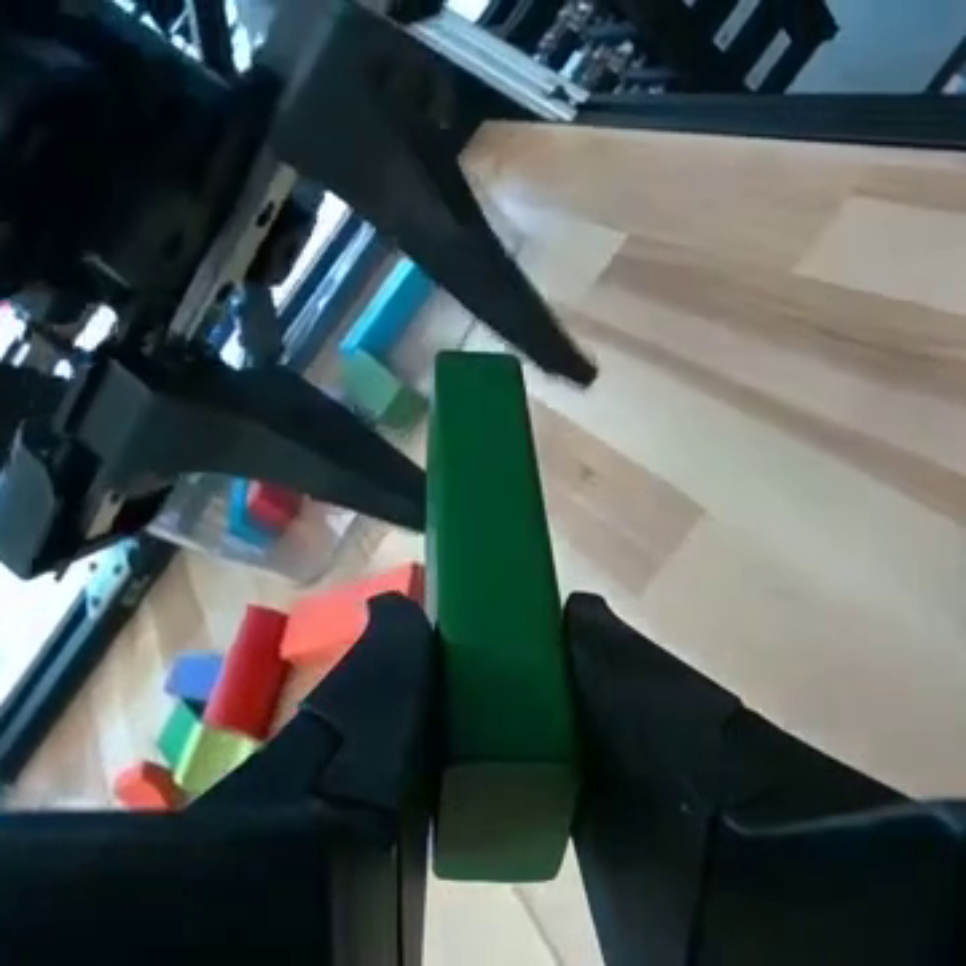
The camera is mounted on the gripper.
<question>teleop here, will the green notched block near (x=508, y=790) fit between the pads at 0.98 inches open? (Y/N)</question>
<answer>Y.</answer>
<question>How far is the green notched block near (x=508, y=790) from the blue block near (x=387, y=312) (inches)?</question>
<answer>17.7</answer>
